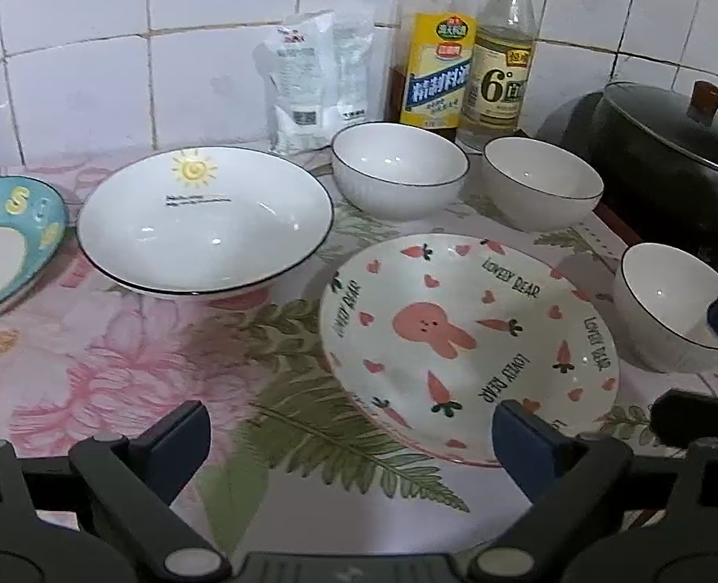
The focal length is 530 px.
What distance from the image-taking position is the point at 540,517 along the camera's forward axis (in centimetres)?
7.1

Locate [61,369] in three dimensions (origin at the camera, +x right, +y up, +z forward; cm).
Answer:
(-19.1, -5.1, 30.5)

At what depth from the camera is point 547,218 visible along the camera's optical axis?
1.469 ft

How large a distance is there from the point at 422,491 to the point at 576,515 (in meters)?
0.22

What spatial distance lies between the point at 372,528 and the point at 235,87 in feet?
1.46

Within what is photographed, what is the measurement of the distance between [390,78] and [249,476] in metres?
0.44

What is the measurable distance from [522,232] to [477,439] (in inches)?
9.68

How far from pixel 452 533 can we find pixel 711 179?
1.430ft

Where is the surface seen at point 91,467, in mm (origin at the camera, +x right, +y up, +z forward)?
(-47, -31, 82)

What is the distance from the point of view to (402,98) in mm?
533

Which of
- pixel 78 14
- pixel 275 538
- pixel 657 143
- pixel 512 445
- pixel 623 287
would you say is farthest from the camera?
pixel 657 143

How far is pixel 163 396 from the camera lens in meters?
0.30

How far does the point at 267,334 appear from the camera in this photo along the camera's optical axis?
13.83 inches

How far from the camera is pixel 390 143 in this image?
48.8 centimetres

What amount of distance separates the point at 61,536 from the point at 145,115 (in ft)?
1.72

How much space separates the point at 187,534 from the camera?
2.62 inches

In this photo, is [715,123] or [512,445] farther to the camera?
[715,123]

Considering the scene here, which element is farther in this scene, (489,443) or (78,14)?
(78,14)

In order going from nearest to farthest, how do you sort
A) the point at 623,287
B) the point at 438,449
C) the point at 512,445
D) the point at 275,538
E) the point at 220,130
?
the point at 512,445, the point at 275,538, the point at 438,449, the point at 623,287, the point at 220,130

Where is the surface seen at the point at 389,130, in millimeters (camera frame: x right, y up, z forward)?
(29, 151, 486)

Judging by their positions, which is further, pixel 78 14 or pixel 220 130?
pixel 220 130

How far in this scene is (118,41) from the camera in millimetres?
439

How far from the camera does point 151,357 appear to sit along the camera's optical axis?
32.4cm
